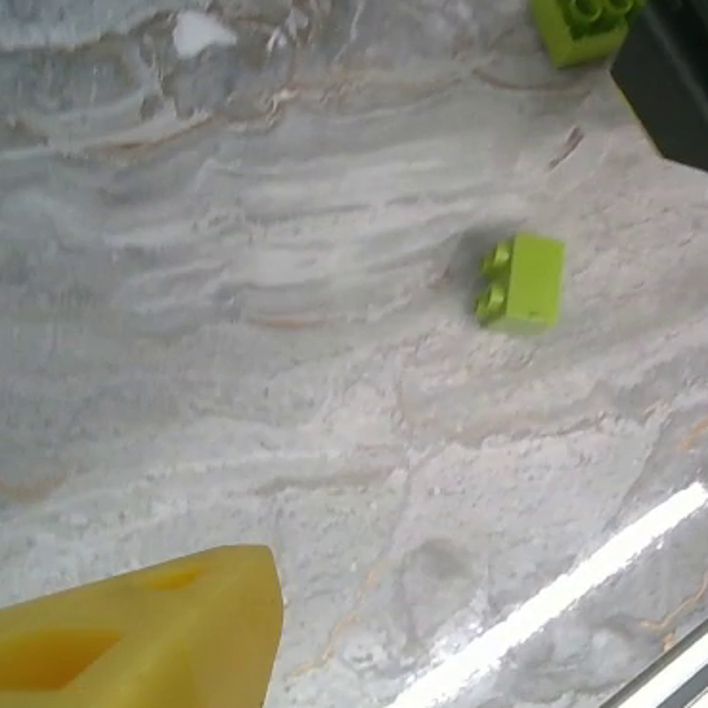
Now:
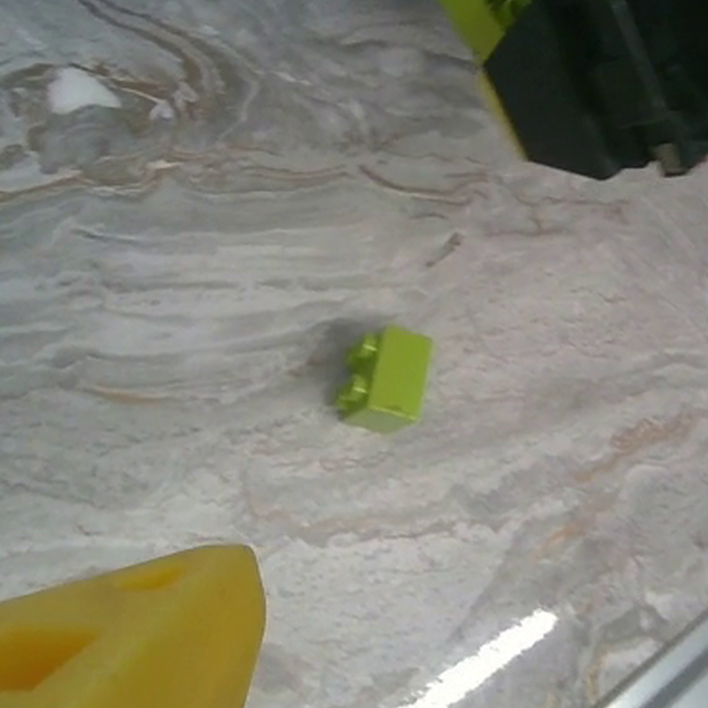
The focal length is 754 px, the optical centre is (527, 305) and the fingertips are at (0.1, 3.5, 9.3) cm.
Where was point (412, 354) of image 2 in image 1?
[544, 259]
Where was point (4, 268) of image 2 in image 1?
[162, 214]
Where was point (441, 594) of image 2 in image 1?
[593, 486]
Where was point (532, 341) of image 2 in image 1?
[665, 232]
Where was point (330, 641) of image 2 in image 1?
[493, 534]
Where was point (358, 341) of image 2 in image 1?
[491, 250]
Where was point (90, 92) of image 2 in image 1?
[209, 32]
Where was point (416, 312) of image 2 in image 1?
[544, 214]
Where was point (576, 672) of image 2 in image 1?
out of view
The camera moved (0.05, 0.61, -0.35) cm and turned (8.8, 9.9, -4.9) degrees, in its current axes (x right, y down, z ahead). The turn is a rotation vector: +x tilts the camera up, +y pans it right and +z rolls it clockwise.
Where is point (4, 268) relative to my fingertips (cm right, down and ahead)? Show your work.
Same point in image 1: (162, 214)
Lens distortion: small
Corrected for the turn = (162, 214) rotated by (-8.8, -9.9, 4.9) degrees = (-5, 287)
Parallax in y = 287 - 268 = 19 px
Pixels from centre = 287 - 305 = -18 px
Depth = (focal length * move down - pixels from centre * move ahead) / parallax = (754 * 0.61 - (-18) * (-0.35)) / 19 = (459.94 - 6.3) / 19 = 453.64 / 19 = 23.9 cm
Right of the camera ~ -16.8 cm
Down from the camera ~ -1.2 cm
From the fingertips = (right, down, depth) - fingertips = (-16.8, -1.2, 23.9) - (0.1, 3.5, 9.3) = (-16.9, -4.7, 14.6) cm
If I closed now, would that point be between the fingertips? no
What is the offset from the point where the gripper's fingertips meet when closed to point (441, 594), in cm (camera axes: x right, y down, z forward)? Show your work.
Same point in image 1: (593, 486)
Lens distortion: small
Corrected for the turn = (593, 486) rotated by (-8.8, -9.9, 4.9) degrees = (441, 614)
Parallax in y = 614 - 594 = 20 px
Pixels from centre = 614 - 305 = 309 px
Depth = (focal length * move down - pixels from centre * move ahead) / parallax = (754 * 0.61 - 309 * (-0.35)) / 20 = (459.94 - (-108.15)) / 20 = 568.09 / 20 = 28.4 cm
Right of the camera = (x - centre x) * depth / focal length = (441 - 527) * 28.4 / 754 = -3.2 cm
Down from the camera = (y - centre y) * depth / focal length = (594 - 305) * 28.4 / 754 = 10.9 cm
From the fingertips = (right, down, depth) - fingertips = (-3.2, 10.9, 28.4) - (0.1, 3.5, 9.3) = (-3.3, 7.4, 19.1) cm
If I closed now, would that point be between the fingertips? no
